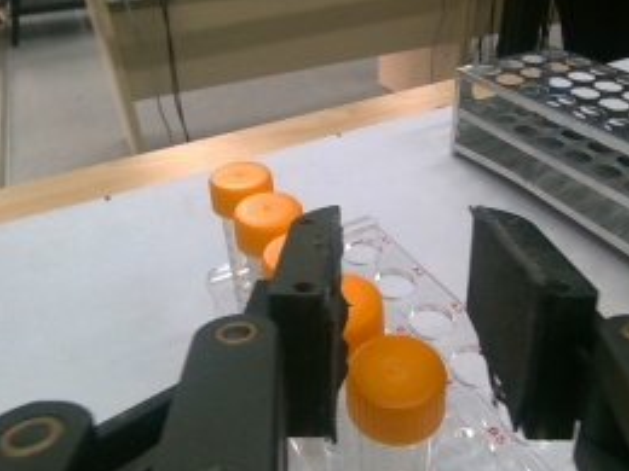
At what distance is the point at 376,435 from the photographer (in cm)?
8.9

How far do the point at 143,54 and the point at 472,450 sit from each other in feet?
4.951

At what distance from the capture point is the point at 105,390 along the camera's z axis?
0.849 ft

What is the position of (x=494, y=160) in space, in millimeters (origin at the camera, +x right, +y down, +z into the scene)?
(134, -56, 383)

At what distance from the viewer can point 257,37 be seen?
154.3 cm

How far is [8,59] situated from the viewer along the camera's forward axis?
3144 millimetres

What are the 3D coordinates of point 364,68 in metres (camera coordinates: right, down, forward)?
(0.252, -0.832, 2.621)

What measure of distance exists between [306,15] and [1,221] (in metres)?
1.317

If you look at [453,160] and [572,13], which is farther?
[572,13]

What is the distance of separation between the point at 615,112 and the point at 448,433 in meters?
0.255

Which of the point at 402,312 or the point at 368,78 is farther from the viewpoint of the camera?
the point at 368,78

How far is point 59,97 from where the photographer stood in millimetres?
2587

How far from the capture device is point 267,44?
156.2 cm

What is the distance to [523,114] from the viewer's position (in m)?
0.372

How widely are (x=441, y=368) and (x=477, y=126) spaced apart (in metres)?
0.345

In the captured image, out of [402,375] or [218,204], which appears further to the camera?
[218,204]

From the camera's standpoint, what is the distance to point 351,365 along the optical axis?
9.3 centimetres

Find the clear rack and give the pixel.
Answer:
[446,467]
